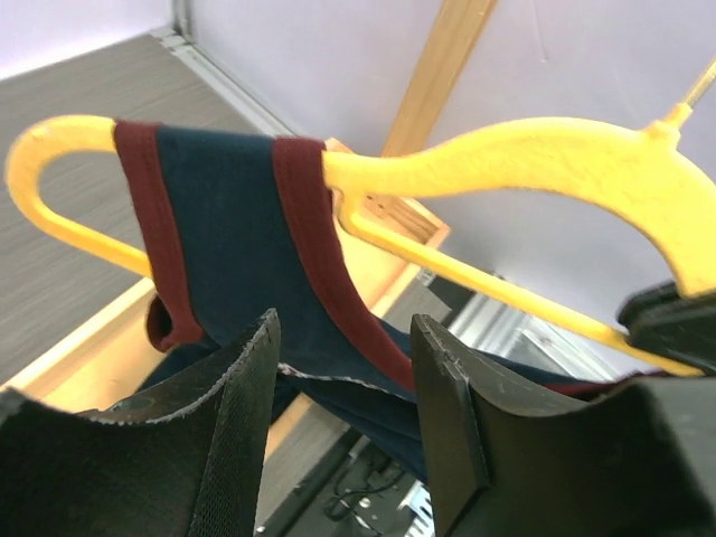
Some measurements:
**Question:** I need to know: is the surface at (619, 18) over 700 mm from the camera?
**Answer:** no

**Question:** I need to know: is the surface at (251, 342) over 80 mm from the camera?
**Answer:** yes

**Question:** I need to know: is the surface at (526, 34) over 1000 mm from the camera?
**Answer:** no

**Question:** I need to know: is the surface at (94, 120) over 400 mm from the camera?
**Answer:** no

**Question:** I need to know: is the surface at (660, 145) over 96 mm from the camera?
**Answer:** yes

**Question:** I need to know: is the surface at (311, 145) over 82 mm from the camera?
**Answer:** yes

